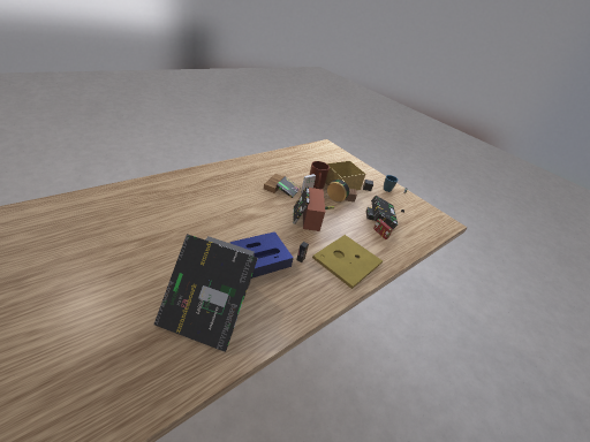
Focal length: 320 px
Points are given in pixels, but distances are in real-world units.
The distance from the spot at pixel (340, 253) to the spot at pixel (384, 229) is 8.1 inches.
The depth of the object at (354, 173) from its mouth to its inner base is 3.0 inches.
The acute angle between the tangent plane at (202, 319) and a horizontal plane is 47 deg.
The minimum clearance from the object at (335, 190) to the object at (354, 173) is 0.8 inches.
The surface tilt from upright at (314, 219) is 0 deg.
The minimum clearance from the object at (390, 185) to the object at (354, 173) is 4.2 inches.
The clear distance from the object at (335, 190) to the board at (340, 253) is 7.5 inches.
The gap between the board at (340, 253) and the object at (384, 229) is 4.5 inches.
